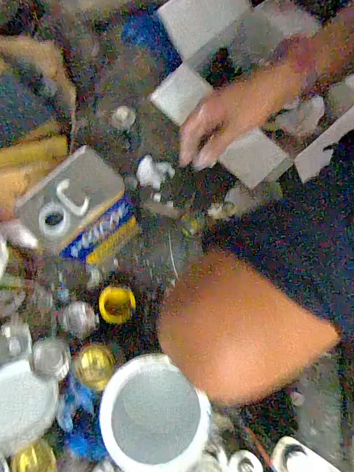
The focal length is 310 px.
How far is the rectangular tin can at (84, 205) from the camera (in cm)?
62.0
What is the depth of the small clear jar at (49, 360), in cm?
56.5
